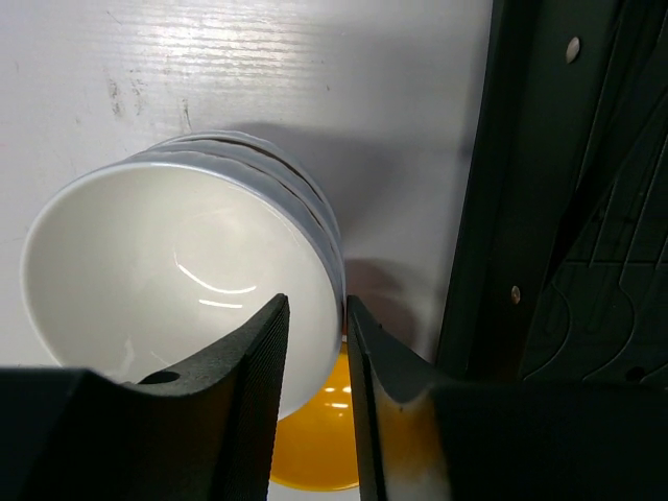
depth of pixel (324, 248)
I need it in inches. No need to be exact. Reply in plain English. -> Pixel (324, 248) is at a depth of 6 inches.
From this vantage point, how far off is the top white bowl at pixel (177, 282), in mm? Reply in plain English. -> The top white bowl at pixel (177, 282) has a depth from the camera of 199 millimeters.
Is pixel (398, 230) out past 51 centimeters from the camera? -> nope
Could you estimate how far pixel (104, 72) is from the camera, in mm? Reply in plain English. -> The distance between the lens and pixel (104, 72) is 221 millimeters.
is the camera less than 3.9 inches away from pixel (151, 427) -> yep
